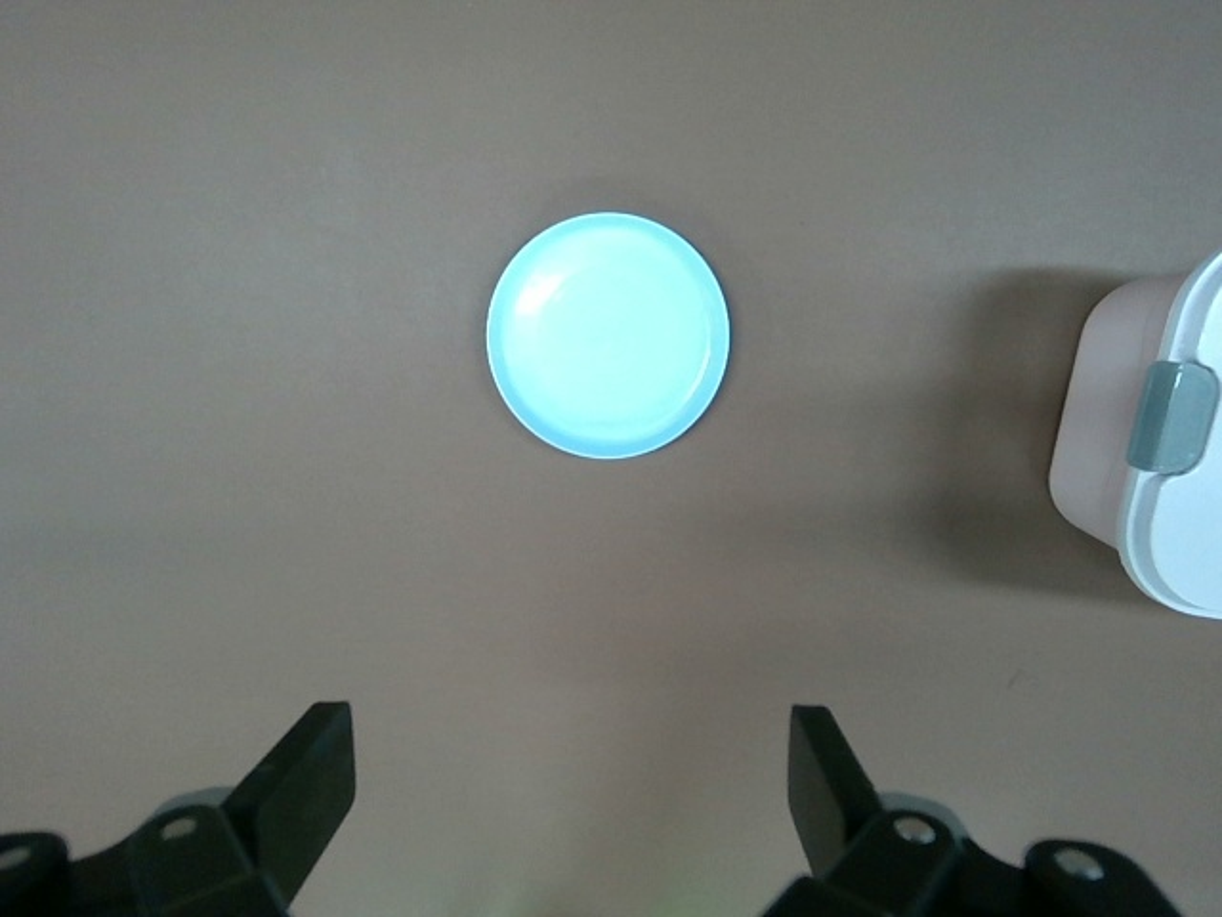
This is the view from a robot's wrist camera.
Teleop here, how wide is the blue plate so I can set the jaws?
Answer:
approximately 18.4 cm
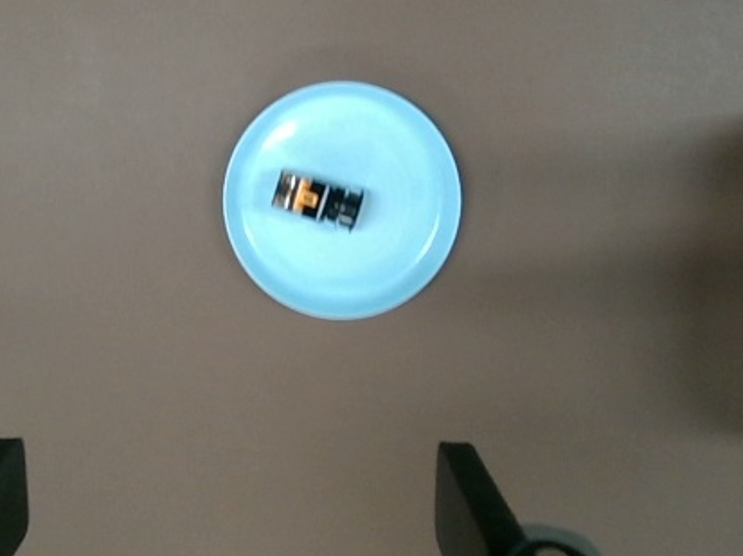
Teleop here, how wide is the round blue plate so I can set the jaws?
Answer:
approximately 18.6 cm
